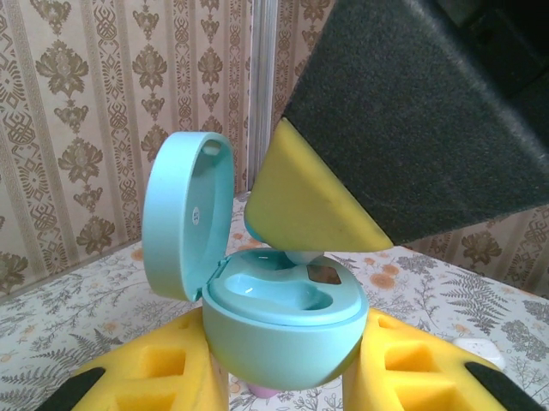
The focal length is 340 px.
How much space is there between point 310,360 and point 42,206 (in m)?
0.565

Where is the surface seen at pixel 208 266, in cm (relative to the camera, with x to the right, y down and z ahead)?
(-1.9, 1.6, 9.0)

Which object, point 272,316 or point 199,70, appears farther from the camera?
point 199,70

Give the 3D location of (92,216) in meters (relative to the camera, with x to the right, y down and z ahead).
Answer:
(-0.317, 0.017, 0.569)

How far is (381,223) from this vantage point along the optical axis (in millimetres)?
69

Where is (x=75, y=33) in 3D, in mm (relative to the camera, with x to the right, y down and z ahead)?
(-284, -244, 467)

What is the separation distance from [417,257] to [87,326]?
55.4 cm

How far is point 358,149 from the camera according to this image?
65 millimetres

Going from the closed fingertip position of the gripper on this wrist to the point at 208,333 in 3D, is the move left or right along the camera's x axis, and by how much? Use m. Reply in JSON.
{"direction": "left", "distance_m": 0.017}

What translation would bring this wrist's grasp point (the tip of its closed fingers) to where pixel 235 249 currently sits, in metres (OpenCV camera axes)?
(-0.079, 0.045, 0.519)

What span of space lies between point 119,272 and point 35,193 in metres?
0.168

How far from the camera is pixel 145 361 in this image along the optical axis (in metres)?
0.069

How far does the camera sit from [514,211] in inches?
2.47

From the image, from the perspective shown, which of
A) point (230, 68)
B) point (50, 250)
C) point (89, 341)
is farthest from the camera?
point (230, 68)

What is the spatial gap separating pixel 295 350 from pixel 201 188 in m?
0.050

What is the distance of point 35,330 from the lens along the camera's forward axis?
418mm

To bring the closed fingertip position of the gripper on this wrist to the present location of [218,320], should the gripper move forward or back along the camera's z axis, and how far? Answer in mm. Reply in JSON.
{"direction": "back", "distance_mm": 25}

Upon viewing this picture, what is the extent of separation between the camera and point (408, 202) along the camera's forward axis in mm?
66

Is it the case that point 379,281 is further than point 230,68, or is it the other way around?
point 230,68

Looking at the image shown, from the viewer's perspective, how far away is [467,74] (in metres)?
0.056

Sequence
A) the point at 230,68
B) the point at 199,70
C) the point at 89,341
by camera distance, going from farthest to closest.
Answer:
the point at 230,68 > the point at 199,70 > the point at 89,341

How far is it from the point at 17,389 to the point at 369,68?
0.463 meters

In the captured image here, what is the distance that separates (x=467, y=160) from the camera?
61mm

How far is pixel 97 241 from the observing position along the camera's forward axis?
1.935 ft

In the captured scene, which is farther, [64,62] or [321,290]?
[64,62]

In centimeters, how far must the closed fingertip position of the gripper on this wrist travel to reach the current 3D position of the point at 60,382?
38.8

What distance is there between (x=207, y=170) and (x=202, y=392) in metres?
0.057
